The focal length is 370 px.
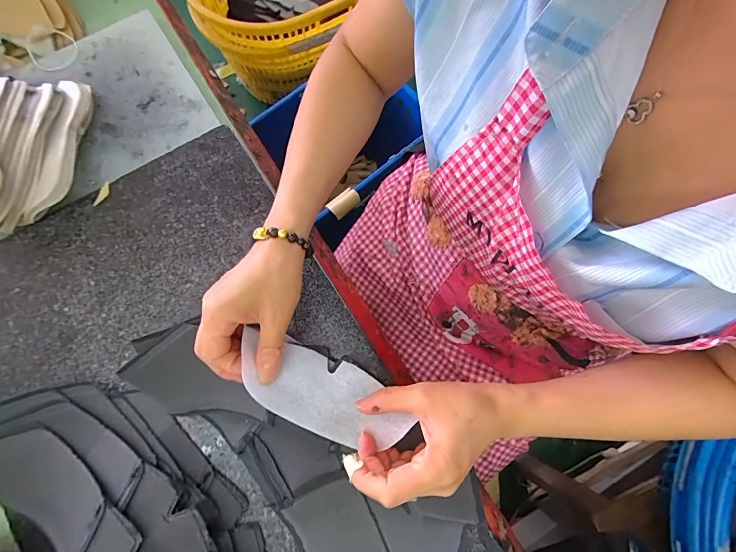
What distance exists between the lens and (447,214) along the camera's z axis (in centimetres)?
34.3

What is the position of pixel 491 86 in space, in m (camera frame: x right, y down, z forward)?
(0.081, -0.124, 0.239)

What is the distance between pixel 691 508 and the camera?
0.452 metres

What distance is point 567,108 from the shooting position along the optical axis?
18.0cm

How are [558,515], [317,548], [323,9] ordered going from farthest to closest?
1. [323,9]
2. [558,515]
3. [317,548]

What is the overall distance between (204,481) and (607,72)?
39.4 centimetres

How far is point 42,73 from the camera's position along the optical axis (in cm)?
42.5

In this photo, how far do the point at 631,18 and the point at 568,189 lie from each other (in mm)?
91

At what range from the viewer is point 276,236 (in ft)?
0.969

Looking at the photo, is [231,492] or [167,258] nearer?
[231,492]

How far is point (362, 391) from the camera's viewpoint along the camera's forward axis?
31.4cm

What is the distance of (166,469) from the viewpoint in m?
0.306

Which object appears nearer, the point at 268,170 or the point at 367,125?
the point at 367,125

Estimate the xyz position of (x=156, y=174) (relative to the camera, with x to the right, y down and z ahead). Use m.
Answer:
(-0.225, -0.107, 0.390)

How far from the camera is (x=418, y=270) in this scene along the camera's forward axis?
43.7 centimetres

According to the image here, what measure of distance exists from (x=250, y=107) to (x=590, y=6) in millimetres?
1363

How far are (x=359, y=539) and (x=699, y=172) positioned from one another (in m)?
0.341

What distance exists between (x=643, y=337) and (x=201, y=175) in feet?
1.366

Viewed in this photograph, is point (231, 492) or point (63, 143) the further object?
point (63, 143)

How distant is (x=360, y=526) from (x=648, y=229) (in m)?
0.301

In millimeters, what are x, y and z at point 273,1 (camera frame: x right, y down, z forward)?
(-300, -871, 1162)

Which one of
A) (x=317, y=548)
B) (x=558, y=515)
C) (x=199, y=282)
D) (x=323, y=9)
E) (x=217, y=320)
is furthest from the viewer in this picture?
(x=323, y=9)

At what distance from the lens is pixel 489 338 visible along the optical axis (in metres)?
0.411
